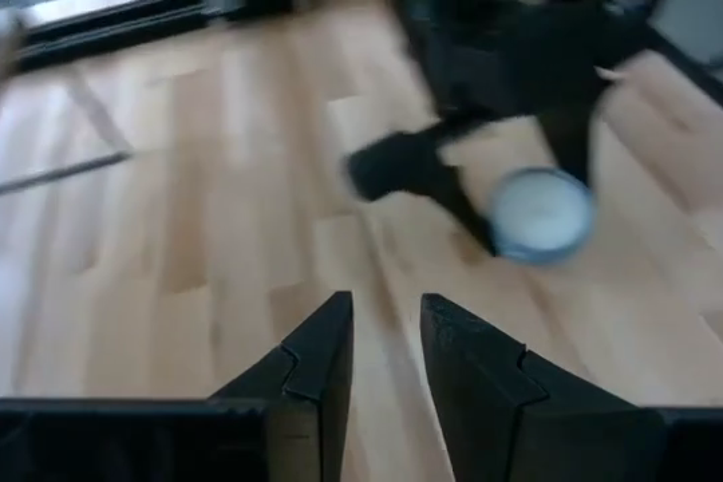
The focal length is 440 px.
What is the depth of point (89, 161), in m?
0.44
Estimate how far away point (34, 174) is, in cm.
43.7
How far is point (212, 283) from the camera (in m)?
0.33
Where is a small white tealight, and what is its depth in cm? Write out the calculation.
Pixel: (542, 201)
Opposite edges: (493, 215), (592, 215)
Apparent span = 592 - 493 = 99 px
True span ≈ 6.0 cm
Depth = focal length × true span / apparent span = 440 × 6.0 / 99 = 26.7 cm
